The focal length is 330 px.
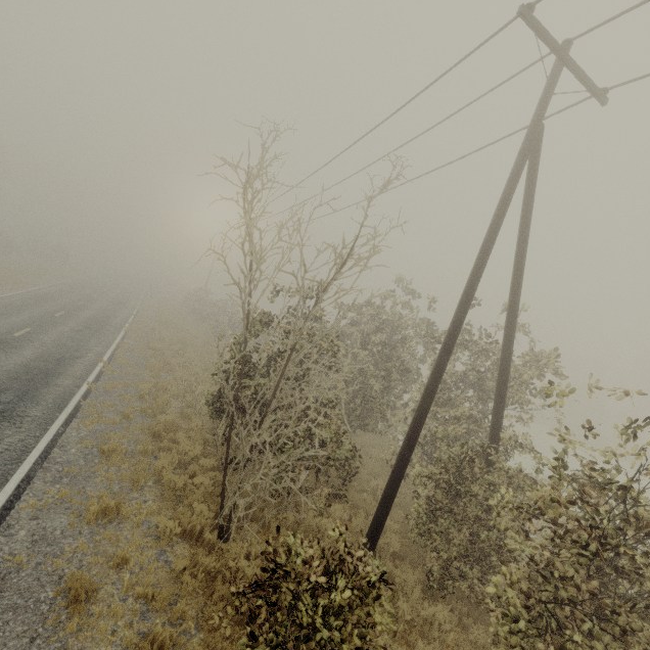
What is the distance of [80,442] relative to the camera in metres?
8.95

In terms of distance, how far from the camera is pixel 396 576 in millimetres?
7182

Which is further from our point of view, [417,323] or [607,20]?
[417,323]

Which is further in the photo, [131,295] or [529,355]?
[131,295]

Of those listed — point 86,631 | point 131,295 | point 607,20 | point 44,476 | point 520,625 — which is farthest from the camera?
point 131,295

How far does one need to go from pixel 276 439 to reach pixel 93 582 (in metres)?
4.63

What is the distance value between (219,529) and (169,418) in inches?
185

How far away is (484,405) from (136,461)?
10.6 metres

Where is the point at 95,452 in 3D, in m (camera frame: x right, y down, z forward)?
(-6.24, 3.47, 8.90)

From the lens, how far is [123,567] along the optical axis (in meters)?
5.95

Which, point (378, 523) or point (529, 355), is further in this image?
point (529, 355)

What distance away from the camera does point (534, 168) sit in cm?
689

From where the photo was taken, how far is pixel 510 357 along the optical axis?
7.47m

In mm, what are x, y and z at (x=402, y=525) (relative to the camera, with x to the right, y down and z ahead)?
(2239, 5817, 9455)

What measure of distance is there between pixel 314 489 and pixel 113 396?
8503 millimetres

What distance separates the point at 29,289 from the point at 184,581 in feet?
96.1

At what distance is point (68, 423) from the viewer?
971 cm

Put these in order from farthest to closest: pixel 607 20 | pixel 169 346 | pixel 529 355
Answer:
pixel 169 346, pixel 529 355, pixel 607 20

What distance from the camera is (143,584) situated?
5.76m

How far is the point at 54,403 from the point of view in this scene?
34.0 ft
